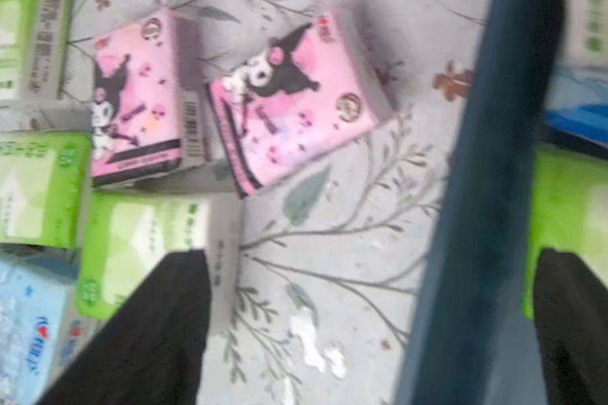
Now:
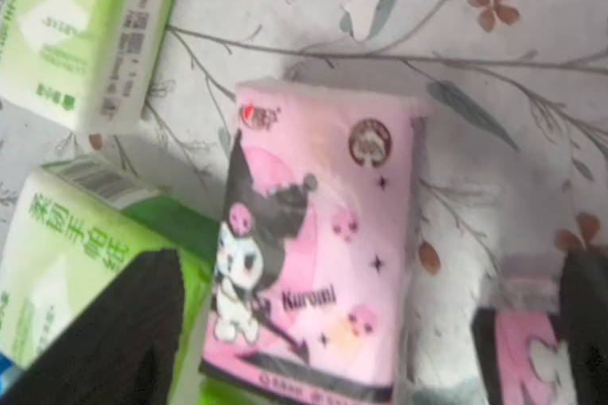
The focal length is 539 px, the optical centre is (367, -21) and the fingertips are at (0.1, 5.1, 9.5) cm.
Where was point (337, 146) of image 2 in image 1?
[136, 36]
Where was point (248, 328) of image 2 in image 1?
[109, 145]
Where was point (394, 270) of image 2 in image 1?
[171, 83]
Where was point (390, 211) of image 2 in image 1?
[165, 56]
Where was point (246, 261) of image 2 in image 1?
[104, 112]
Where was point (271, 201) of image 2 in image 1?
[112, 77]
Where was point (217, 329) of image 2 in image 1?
[95, 155]
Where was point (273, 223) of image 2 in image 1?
[113, 86]
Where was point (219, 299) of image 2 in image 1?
[95, 140]
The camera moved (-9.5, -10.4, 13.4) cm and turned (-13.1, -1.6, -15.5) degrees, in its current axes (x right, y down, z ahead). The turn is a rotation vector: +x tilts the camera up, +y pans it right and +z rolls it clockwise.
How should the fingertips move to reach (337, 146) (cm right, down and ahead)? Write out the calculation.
Same point in image 1: (136, 36)
Lens distortion: small
Without the rotation = (136, 36) rotated by (13.1, 1.6, 15.5) degrees = (160, -149)
Parallax in y = -149 − 146 = -295 px
Pixels from centre = -149 − (-21) = -128 px
Depth = (focal length × move down − pixels from centre × move ahead) ÷ parallax = (539 × (-10.4) − (-128) × 13.4) ÷ (-295) = (-5605.6 − (-1715.2)) ÷ (-295) = -3890.4 ÷ (-295) = 13.2 cm
Right of the camera ≈ -0.7 cm
Down from the camera ≈ 3.8 cm
From the fingertips = (right, down, depth) − fingertips = (-0.7, 3.8, 13.2) − (0.1, 5.1, 9.5) = (-0.8, -1.3, 3.7) cm
Would the fingertips close on that exact spot? no
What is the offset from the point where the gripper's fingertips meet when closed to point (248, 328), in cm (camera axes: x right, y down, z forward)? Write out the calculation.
Same point in image 1: (109, 145)
Lens distortion: small
Without the rotation = (109, 145) rotated by (13.1, 1.6, 15.5) degrees = (117, -52)
Parallax in y = -52 − 328 = -380 px
Pixels from centre = -52 − (-21) = -31 px
Depth = (focal length × move down − pixels from centre × move ahead) ÷ parallax = (539 × (-10.4) − (-31) × 13.4) ÷ (-380) = (-5605.6 − (-415.4)) ÷ (-380) = -5190.2 ÷ (-380) = 13.7 cm
Right of the camera ≈ -3.0 cm
Down from the camera ≈ 8.3 cm
From the fingertips = (right, down, depth) − fingertips = (-3.0, 8.3, 13.7) − (0.1, 5.1, 9.5) = (-3.1, 3.2, 4.2) cm
Would the fingertips close on that exact spot? no
